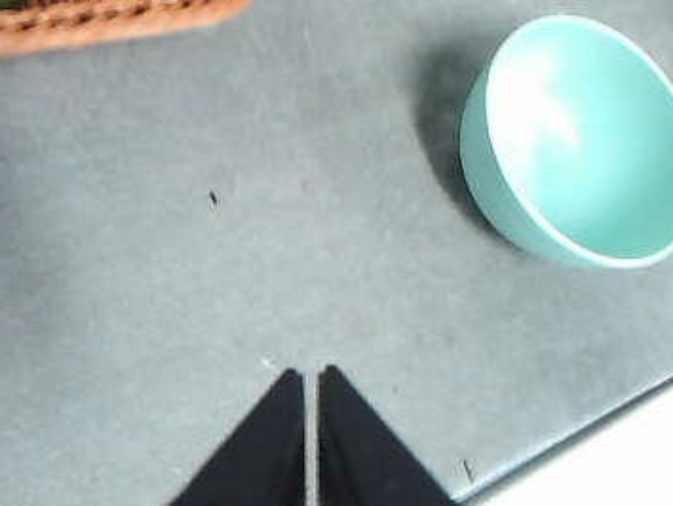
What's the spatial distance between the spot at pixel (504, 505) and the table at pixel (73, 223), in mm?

Around 218 mm

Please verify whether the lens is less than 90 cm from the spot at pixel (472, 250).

Yes

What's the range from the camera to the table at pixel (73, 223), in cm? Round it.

Around 33 cm

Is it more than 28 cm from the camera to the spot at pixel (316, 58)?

Yes

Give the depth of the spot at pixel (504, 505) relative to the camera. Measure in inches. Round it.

Around 15 in

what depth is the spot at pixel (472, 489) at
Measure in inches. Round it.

Around 15 in

